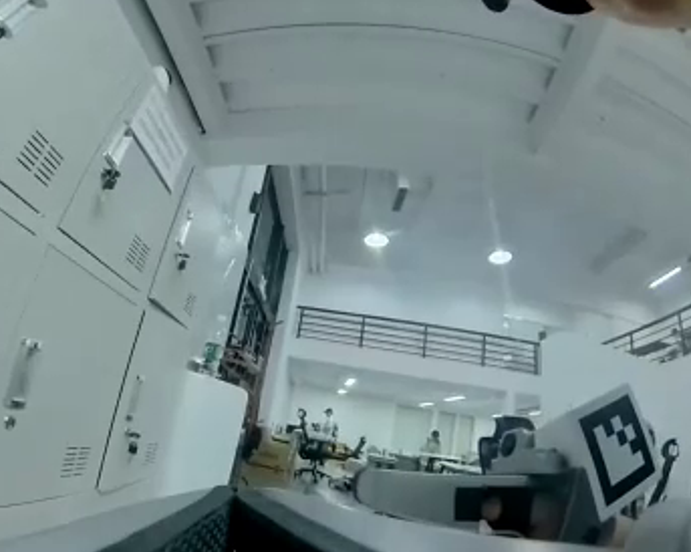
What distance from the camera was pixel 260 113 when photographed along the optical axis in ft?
5.837

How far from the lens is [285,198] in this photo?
5.139 m

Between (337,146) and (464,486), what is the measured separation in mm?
1793

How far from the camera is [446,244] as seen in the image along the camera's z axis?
6.049 meters

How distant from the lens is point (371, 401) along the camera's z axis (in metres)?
5.161

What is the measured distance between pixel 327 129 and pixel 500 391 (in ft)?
19.413

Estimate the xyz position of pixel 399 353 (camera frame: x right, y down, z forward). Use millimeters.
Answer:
(986, 1321, 5449)

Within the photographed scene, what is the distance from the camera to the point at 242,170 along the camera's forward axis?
2.504 m

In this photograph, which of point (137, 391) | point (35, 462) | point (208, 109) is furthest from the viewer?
point (208, 109)

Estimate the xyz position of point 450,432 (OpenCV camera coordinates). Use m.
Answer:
(2.039, 2.681, 5.273)

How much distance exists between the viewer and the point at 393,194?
528.7 cm

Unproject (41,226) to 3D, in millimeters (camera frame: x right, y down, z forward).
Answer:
(-414, -97, 295)

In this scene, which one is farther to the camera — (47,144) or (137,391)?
(137,391)

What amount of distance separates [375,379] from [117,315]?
5227 mm

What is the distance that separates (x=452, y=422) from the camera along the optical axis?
5.351 metres

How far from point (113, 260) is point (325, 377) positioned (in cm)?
500.9

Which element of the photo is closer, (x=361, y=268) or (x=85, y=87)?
(x=85, y=87)

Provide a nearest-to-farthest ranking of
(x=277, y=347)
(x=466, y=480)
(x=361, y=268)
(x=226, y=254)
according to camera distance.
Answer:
1. (x=466, y=480)
2. (x=226, y=254)
3. (x=277, y=347)
4. (x=361, y=268)

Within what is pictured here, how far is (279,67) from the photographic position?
1.566 meters

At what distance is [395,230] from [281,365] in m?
3.200

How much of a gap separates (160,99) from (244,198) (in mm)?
2111

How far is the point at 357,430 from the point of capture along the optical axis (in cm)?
491.1

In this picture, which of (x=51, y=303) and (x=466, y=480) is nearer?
(x=466, y=480)
